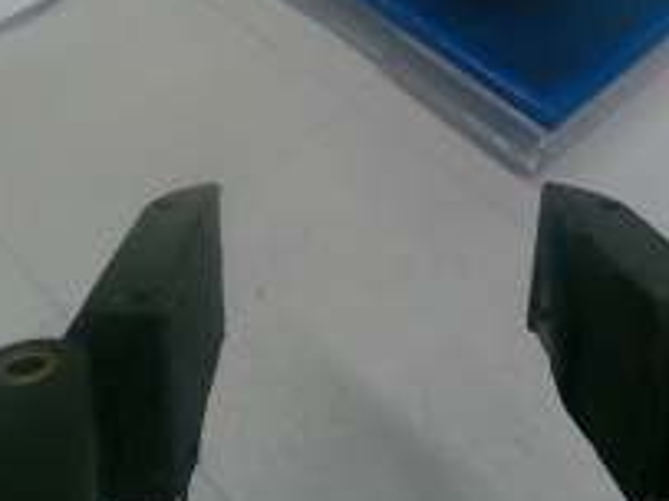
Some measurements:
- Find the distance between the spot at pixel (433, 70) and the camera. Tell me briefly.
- Roughly 19.0cm from the viewpoint.
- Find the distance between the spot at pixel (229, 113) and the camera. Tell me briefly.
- Maybe 19.0cm.
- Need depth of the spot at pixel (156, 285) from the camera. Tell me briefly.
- About 7.6cm.
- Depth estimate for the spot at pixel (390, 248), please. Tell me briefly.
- 16.9cm from the camera.
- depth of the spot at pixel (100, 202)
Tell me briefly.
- Approximately 17.2cm.
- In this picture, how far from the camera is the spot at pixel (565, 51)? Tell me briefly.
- 18.6cm.
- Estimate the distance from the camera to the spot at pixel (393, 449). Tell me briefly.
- Somewhere near 14.5cm.
